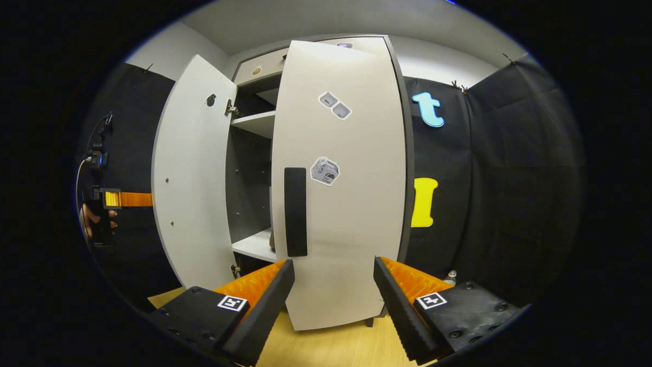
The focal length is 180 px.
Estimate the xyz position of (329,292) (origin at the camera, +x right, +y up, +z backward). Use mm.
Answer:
(7, -319, -365)

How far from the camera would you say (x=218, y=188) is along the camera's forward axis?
1.435 ft

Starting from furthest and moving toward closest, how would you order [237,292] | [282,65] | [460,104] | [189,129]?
[460,104] → [282,65] → [189,129] → [237,292]

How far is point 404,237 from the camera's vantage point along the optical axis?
0.346m

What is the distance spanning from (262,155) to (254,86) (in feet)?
1.043

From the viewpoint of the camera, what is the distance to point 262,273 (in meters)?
0.111

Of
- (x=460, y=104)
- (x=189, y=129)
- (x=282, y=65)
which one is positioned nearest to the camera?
(x=189, y=129)

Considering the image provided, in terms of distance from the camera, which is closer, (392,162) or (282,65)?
(392,162)

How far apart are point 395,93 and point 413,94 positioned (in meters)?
0.768

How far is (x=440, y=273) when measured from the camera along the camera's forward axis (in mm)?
840

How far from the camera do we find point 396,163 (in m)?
0.338

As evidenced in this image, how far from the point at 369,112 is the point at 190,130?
17.39 inches

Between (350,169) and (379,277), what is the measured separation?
0.257 metres

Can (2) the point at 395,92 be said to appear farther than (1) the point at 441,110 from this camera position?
No

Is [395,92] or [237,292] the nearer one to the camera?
[237,292]

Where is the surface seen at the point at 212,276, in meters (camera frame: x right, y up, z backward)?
(-0.336, -0.307, -0.355)

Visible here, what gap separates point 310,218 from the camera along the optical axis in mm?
355

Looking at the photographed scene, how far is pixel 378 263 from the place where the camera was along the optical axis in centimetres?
12.7

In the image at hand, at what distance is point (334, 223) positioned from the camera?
353 mm

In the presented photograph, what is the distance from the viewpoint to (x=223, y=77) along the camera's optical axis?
377 millimetres

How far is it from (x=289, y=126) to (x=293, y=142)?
44 millimetres

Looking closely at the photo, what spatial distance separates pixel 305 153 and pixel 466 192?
1.010m

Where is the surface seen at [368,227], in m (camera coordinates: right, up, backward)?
(0.090, -0.106, -0.349)
